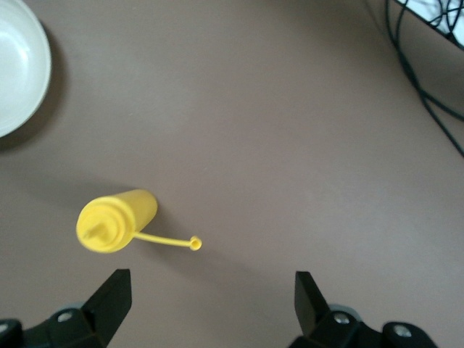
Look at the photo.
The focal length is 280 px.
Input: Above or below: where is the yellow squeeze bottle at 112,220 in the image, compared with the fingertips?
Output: Above.
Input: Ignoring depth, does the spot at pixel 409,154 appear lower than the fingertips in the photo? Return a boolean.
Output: False.
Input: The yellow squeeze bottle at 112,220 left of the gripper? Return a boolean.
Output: True
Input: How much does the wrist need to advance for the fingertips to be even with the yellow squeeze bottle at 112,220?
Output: Roughly 65 millimeters.
